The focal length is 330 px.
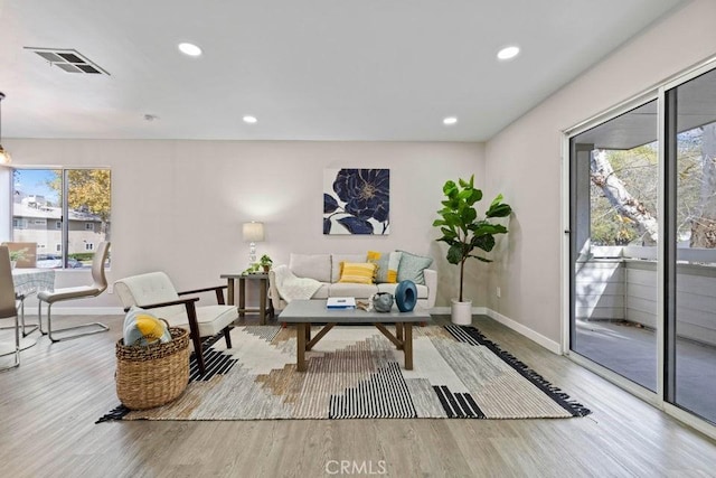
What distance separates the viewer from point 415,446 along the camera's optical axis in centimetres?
175

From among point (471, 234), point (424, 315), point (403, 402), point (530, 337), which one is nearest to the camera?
point (403, 402)

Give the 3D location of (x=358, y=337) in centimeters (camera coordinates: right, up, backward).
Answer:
(1, -110, -364)

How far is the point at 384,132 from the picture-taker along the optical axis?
14.6 feet

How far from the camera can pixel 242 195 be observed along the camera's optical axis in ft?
16.0

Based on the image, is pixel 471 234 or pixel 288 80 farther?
pixel 471 234

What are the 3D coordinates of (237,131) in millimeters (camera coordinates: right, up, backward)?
(-1645, 1469, -4449)

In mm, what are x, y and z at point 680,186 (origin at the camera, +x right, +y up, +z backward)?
(2037, 332, -2053)

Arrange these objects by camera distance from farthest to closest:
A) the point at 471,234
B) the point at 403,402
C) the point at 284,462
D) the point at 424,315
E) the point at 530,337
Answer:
the point at 471,234, the point at 530,337, the point at 424,315, the point at 403,402, the point at 284,462

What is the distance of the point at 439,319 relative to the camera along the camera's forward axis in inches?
176

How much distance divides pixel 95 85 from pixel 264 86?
162 centimetres

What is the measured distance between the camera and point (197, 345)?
2.60 m

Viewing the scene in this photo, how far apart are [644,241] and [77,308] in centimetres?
669

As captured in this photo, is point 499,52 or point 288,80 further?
point 288,80

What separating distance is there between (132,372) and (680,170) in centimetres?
371

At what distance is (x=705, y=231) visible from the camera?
6.29ft

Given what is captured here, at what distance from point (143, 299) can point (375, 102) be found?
2.91 metres

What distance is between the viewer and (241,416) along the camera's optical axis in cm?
202

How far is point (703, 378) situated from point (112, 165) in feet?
22.0

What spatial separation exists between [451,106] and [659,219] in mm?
2188

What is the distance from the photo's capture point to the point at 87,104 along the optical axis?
3562 millimetres

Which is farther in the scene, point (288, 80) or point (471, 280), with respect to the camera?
point (471, 280)

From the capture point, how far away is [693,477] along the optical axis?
4.95 feet
